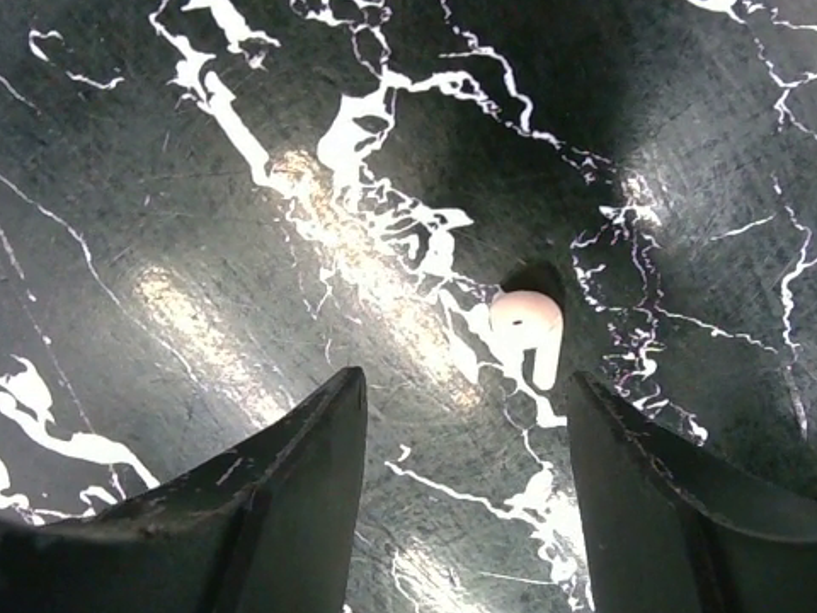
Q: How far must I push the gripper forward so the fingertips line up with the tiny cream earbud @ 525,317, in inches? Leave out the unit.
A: 0.9
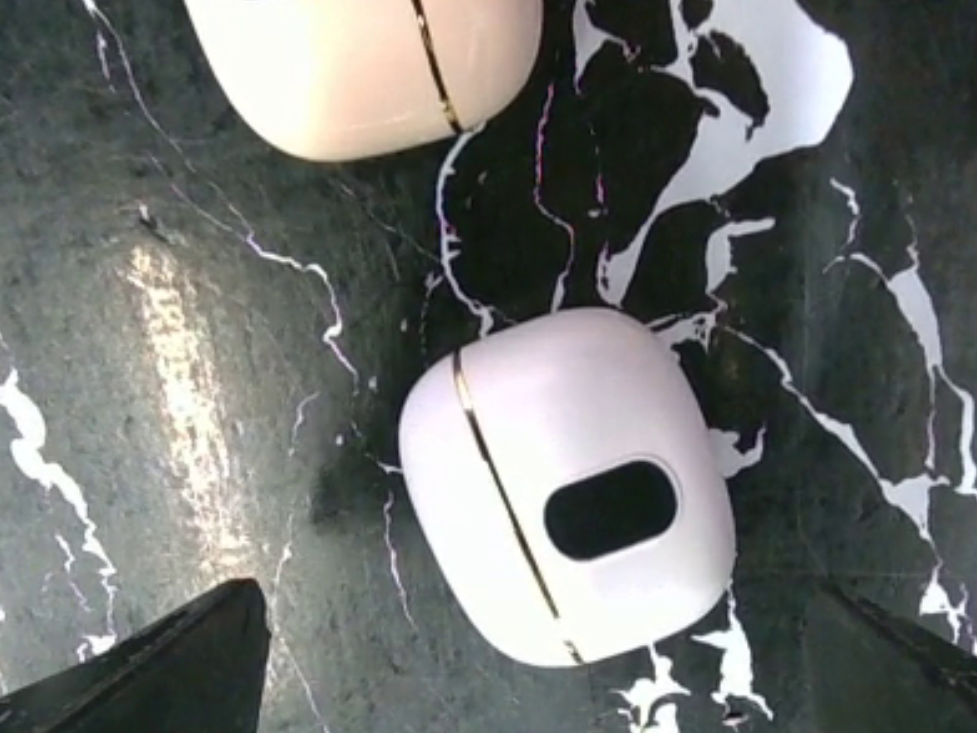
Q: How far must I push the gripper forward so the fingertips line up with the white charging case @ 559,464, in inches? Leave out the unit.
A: 0.3
